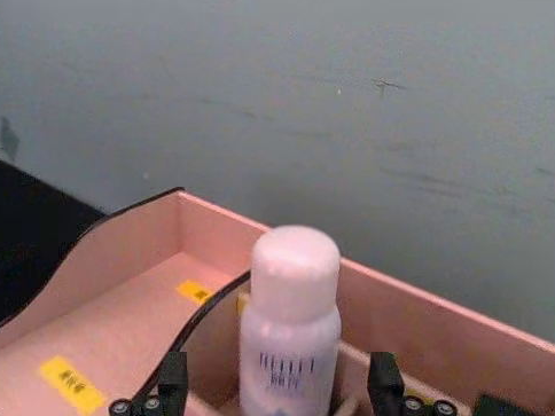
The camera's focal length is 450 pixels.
Prompt: From where this photo was taken, how far away is point 305,398?
[A] 0.136 metres
[B] 0.191 metres
Response: B

Prompt: Let me know the depth of point 400,201.
[A] 0.341 metres
[B] 0.640 metres
Response: A

Prompt: Point 196,143 is how far from point 400,5?
[A] 0.232 metres
[B] 0.340 metres
Response: A

Prompt: how much further is point 196,143 than point 502,179 from the cam
[A] 0.363 metres
[B] 0.555 metres
[C] 0.156 metres
[D] 0.238 metres
Response: C

Prompt: which one closer to camera, point 400,5 or point 108,204?
[A] point 108,204
[B] point 400,5
Response: B

